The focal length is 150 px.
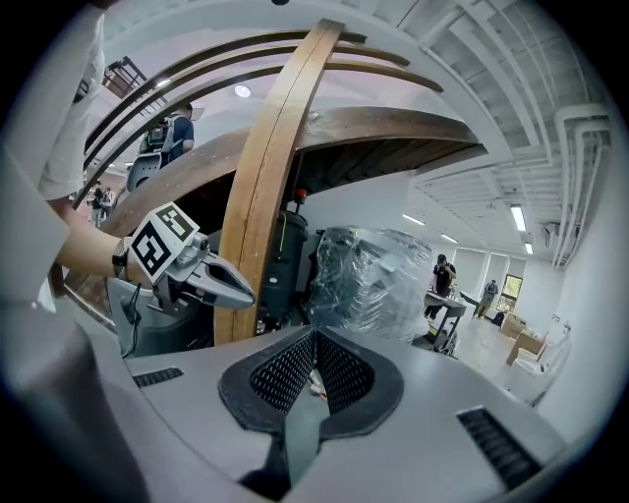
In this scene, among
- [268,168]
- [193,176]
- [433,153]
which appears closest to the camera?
[268,168]

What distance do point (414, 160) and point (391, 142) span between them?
3.634 feet

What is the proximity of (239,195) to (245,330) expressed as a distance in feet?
1.57

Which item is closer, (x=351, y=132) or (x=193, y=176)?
(x=193, y=176)

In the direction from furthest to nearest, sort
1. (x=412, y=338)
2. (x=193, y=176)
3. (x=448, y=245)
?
(x=448, y=245) > (x=412, y=338) > (x=193, y=176)

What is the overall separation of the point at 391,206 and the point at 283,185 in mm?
2191

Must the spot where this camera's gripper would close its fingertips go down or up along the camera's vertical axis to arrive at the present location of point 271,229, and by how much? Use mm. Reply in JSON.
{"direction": "up", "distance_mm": 134}

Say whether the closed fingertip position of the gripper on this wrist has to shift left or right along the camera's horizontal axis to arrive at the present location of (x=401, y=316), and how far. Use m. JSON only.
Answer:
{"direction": "right", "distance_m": 0.511}

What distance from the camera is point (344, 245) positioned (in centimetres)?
79.3

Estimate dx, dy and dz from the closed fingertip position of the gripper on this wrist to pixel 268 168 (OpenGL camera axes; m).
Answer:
(-0.145, 0.325, -0.319)

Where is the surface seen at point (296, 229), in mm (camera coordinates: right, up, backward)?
(-147, 178, -1080)

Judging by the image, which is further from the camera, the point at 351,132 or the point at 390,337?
the point at 390,337

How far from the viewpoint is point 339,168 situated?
3.872 feet

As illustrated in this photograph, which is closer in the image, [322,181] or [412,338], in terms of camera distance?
[412,338]

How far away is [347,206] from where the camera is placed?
1959 millimetres

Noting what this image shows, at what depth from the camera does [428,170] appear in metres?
1.84

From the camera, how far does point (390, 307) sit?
28.84 inches

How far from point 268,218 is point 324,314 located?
2.265ft

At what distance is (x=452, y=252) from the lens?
516.2 cm

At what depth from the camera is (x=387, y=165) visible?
1.48 m

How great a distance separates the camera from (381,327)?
740 millimetres

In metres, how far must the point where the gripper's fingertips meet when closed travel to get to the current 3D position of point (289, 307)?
1.19

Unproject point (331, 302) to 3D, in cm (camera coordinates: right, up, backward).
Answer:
(9.1, -28.6, -84.6)

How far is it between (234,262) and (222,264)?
23.6 cm

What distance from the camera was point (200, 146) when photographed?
0.48 m

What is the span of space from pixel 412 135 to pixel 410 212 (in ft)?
13.88

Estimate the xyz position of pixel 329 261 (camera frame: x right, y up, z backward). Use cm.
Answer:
(8.4, -5.2, -91.7)
